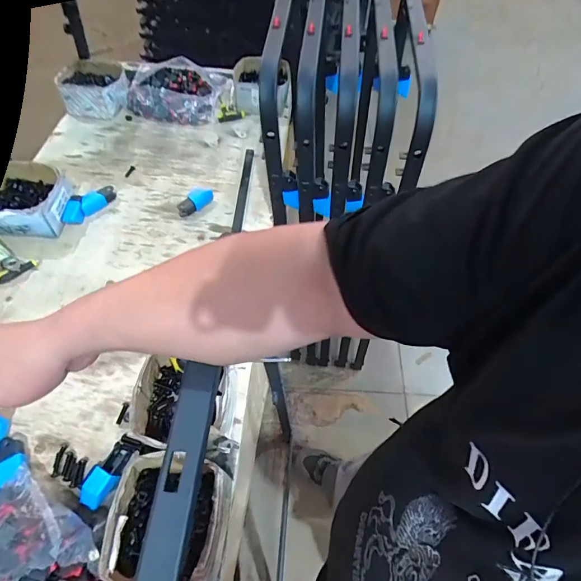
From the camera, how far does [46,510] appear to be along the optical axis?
1.701 feet

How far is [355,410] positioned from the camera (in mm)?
1428

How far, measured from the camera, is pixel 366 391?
1.474 meters

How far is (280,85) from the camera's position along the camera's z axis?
141.2 cm

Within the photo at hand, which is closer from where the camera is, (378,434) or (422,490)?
(422,490)

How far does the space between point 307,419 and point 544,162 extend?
1.327m

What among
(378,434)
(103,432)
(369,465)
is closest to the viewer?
(369,465)

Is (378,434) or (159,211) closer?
(159,211)

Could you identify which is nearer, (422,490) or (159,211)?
(422,490)

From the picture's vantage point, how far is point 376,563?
287mm

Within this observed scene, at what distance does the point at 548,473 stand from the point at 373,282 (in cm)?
14.7

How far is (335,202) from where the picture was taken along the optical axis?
0.834 meters

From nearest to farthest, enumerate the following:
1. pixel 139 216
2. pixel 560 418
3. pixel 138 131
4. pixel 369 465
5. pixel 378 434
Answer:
1. pixel 560 418
2. pixel 369 465
3. pixel 139 216
4. pixel 138 131
5. pixel 378 434

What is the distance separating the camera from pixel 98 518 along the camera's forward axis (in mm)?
561

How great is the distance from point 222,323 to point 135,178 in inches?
35.07

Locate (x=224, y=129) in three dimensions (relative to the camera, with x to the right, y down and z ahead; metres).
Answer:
(-0.209, -0.513, 1.245)

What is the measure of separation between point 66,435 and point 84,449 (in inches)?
1.71

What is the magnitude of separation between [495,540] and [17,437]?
0.694 meters

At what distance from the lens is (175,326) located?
316mm

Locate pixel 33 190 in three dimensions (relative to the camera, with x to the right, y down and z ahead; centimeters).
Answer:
(-62.5, -24.3, 95.5)

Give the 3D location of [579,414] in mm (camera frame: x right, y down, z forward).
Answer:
(130, 56, 176)

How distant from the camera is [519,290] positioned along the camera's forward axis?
0.671 ft

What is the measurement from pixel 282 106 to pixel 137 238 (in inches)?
30.42
